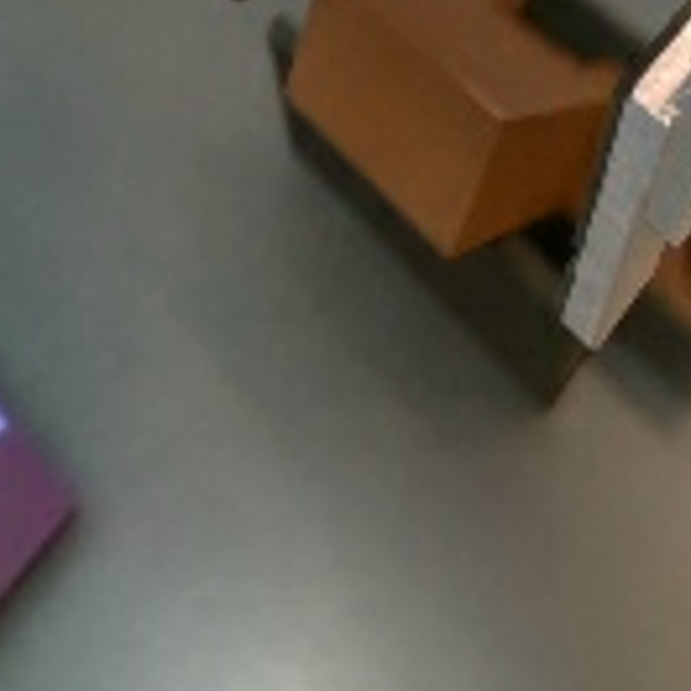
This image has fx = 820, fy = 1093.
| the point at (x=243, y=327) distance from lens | 11.1 inches. |
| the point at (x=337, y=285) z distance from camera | 11.1 inches. |
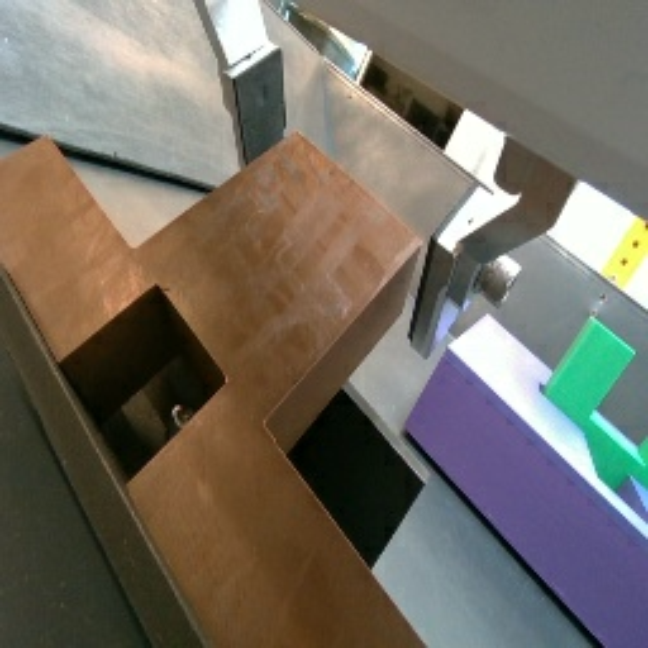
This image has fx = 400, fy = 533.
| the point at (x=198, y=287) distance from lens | 4.6 inches. |
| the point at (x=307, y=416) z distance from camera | 4.8 inches. |
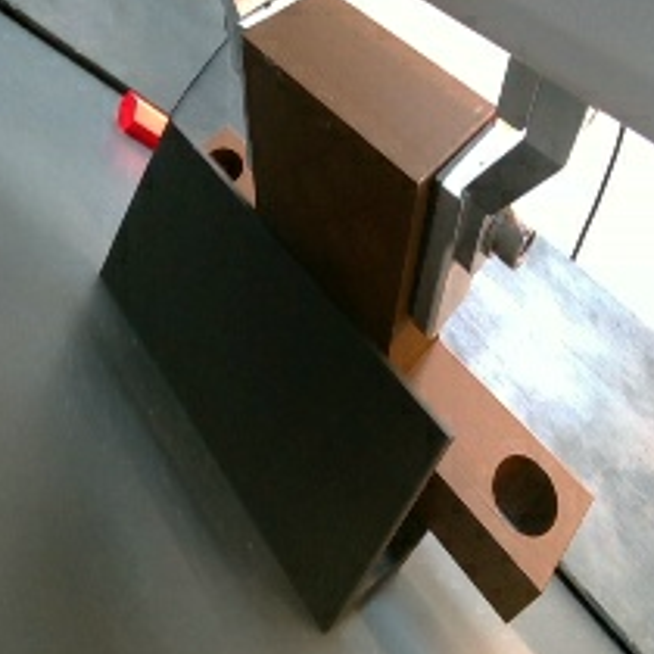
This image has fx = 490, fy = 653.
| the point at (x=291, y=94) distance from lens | 4.7 inches. |
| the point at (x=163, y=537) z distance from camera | 4.2 inches. |
